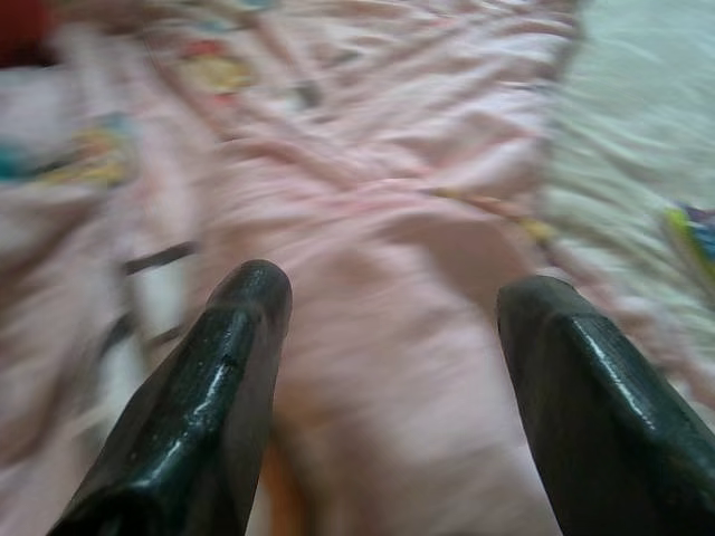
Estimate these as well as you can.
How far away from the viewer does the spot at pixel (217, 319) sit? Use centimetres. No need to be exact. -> I'd say 7 centimetres.
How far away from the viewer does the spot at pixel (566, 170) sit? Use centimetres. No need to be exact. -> I'd say 39 centimetres.
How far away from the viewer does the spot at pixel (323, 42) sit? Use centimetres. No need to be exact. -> I'd say 51 centimetres.
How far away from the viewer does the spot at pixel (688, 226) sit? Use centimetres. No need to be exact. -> I'd say 33 centimetres.
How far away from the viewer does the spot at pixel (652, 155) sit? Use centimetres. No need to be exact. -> I'd say 41 centimetres.
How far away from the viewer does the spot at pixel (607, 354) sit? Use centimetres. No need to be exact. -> I'd say 6 centimetres.
